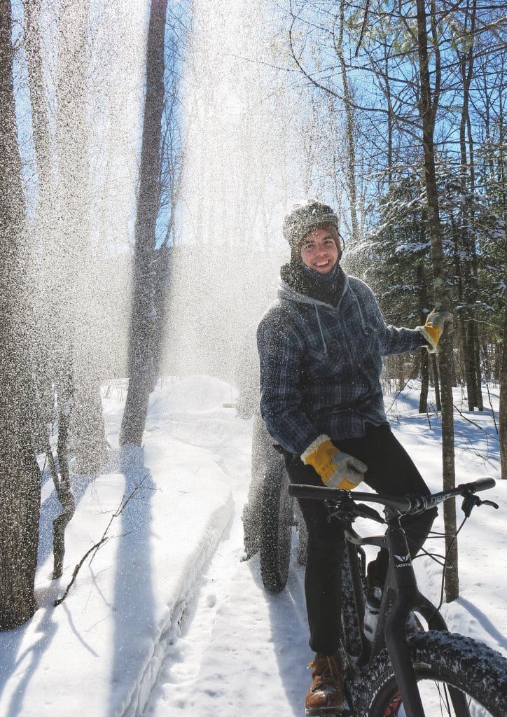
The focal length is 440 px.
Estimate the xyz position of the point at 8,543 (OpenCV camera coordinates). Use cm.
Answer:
(-134, 100, 238)

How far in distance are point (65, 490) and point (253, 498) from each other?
4.51 ft

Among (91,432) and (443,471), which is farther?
(91,432)

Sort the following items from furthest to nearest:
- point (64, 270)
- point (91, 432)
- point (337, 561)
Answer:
point (91, 432) → point (64, 270) → point (337, 561)

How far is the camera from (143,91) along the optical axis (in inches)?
267

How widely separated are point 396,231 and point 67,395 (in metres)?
7.40

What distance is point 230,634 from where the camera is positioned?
2514 mm

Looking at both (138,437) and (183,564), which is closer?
(183,564)

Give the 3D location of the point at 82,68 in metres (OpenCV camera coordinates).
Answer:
(-2.06, -3.50, 5.28)

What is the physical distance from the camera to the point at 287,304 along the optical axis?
2.01 meters

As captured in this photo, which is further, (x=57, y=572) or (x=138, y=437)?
(x=138, y=437)

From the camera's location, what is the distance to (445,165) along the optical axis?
2969 millimetres

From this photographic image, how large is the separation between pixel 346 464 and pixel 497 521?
2361mm

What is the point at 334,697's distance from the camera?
5.86ft

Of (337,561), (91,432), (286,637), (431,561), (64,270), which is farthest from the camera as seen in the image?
(91,432)

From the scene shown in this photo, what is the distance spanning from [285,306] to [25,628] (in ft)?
7.03

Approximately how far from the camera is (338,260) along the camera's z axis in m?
2.12

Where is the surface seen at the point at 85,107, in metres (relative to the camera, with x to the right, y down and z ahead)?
(-2.03, -3.03, 5.27)

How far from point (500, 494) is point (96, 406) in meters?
4.80

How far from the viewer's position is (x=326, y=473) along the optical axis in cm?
170

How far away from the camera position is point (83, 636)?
2162 millimetres

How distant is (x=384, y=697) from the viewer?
139cm

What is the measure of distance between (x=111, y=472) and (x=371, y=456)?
163 inches
